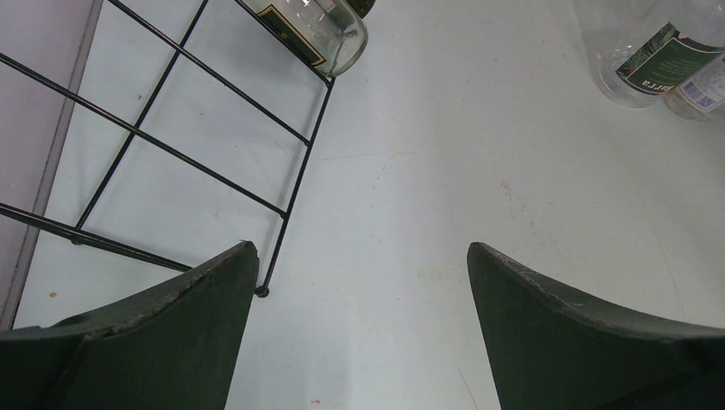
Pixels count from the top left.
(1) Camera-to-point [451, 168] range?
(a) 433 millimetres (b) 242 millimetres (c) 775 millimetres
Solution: a
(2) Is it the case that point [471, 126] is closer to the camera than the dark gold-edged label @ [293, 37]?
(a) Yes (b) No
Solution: b
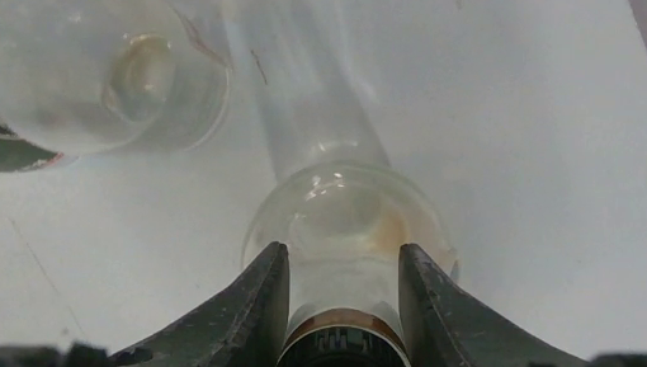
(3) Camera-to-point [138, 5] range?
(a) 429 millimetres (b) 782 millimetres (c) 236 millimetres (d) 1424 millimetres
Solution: c
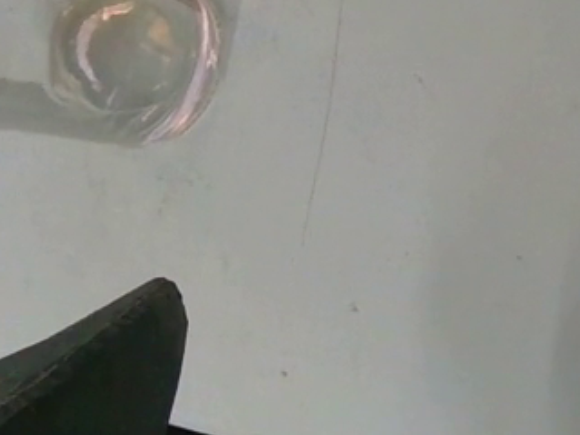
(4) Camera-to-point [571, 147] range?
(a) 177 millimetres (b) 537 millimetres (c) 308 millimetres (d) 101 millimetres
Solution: c
